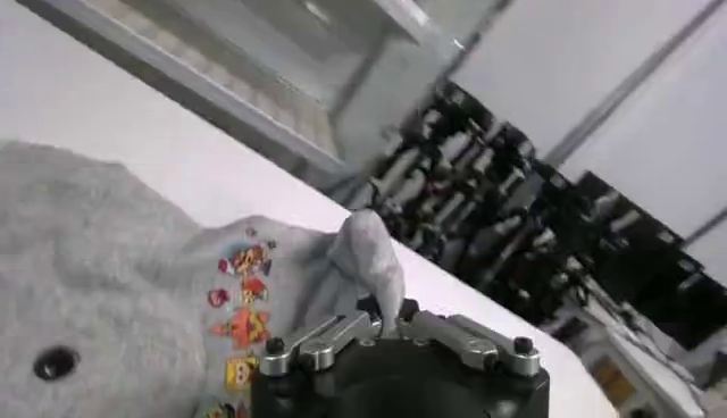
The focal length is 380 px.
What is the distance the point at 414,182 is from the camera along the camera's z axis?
1.079 metres

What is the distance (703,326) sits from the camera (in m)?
1.667

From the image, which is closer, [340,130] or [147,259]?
[147,259]

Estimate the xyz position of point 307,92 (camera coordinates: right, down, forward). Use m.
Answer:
(-0.179, -0.378, 1.166)

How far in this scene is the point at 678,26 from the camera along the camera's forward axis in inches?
62.18

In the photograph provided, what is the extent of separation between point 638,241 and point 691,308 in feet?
1.482

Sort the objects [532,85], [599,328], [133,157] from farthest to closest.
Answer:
1. [532,85]
2. [599,328]
3. [133,157]

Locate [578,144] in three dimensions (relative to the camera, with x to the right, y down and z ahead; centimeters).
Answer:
(102.2, -33.0, 177.8)

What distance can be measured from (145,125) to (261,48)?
0.808 meters

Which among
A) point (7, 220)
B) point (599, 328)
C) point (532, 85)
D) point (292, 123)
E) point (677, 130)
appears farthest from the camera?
point (677, 130)

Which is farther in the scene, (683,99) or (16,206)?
(683,99)

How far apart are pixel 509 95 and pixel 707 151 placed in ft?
4.309

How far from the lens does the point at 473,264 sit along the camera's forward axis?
4.869 ft

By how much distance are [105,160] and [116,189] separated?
3.6cm

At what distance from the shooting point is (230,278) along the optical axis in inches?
11.08

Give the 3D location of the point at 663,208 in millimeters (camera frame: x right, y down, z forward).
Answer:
(1749, -32, 2171)

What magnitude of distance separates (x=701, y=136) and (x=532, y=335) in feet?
6.638

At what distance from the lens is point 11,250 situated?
8.13 inches

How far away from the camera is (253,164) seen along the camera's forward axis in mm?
467

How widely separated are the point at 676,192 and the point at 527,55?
139.1 centimetres

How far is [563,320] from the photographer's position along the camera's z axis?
1.466 meters

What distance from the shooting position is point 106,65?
0.409m

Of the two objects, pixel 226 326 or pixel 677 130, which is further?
pixel 677 130
